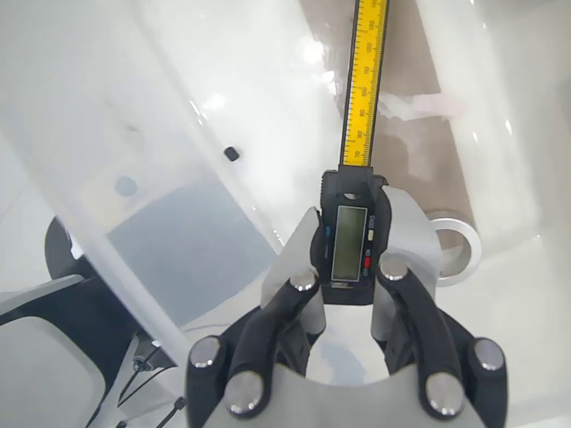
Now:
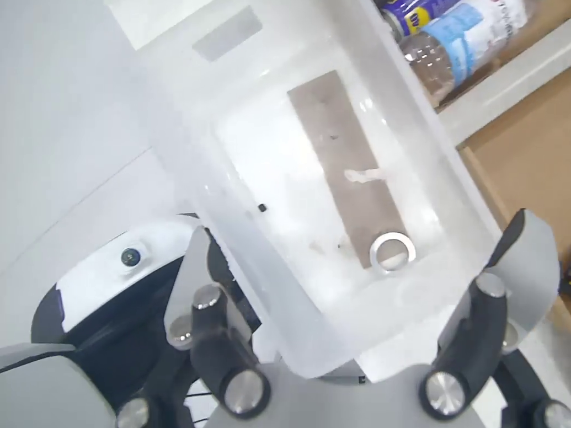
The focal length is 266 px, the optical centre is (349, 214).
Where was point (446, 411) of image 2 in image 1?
on the gripper
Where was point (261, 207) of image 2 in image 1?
[230, 152]
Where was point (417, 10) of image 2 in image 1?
out of view
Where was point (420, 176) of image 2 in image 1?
[519, 117]
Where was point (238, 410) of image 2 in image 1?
on the gripper
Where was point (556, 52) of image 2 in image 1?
out of view
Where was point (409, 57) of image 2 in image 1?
out of view
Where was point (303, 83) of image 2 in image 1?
out of view
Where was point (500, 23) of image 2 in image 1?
out of view
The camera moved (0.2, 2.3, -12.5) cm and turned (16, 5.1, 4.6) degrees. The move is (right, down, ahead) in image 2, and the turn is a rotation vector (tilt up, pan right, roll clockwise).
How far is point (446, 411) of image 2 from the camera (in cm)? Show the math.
In image 1: it moves with the camera, so can't triangulate
Depth by eye ≈ 5.2 cm
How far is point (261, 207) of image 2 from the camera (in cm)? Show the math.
In image 1: (230, 152)
Lens distortion: small
Without the rotation = (230, 152) rotated by (-16, -5.1, -4.6) degrees = (201, 237)
Shift in x = 201 - 261 = -60 px
Pixels from centre = 201 - 349 = -148 px
Depth = (focal length · move right - pixels from centre · move ahead) / shift = (266 · 0.2 - (-148) · (-12.5)) / (-60) = (53.2 - 1850) / (-60) = -1796.8 / (-60) = 29.9 cm
